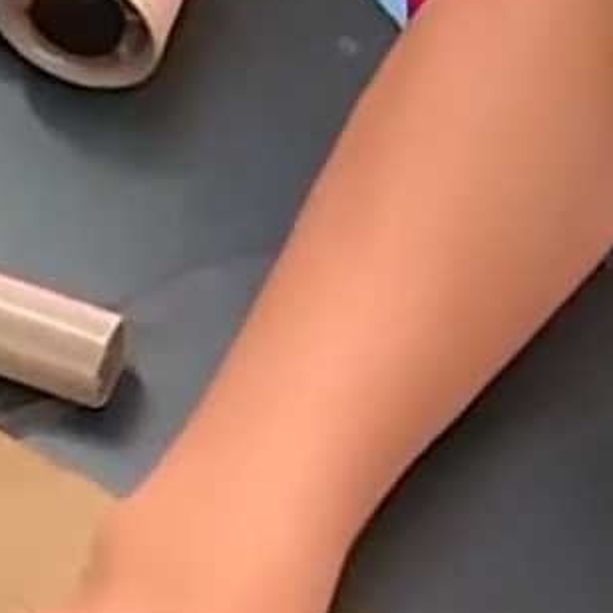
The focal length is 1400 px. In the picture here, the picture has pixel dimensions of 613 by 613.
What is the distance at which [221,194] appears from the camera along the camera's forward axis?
45.7 cm

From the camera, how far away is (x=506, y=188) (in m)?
0.379

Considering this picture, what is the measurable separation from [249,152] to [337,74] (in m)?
0.040

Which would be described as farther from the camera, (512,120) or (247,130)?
(247,130)

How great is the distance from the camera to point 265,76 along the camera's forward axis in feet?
1.554

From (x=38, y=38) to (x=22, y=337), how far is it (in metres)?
0.118

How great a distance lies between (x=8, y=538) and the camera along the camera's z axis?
0.386 meters

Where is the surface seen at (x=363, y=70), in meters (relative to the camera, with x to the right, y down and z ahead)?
(0.018, -0.078, 0.474)

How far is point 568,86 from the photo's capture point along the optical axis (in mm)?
384

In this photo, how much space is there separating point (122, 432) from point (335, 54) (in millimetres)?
151

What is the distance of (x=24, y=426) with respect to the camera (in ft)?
1.339

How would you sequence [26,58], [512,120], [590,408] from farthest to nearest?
[26,58] > [590,408] > [512,120]

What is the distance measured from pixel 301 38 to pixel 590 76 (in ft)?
0.407

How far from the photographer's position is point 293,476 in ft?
1.089

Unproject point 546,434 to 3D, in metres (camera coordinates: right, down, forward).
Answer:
(0.069, 0.037, 0.414)

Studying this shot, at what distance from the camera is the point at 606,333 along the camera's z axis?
417 mm

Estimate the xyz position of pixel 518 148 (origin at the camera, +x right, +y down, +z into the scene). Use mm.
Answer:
(55, -42, 380)

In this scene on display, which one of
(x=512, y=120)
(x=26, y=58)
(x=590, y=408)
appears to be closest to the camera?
(x=512, y=120)

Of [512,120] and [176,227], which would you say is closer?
[512,120]

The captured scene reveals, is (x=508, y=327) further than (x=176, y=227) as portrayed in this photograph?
No

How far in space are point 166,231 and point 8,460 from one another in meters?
0.097

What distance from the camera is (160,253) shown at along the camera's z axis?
1.457ft

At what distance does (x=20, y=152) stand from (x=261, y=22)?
94mm
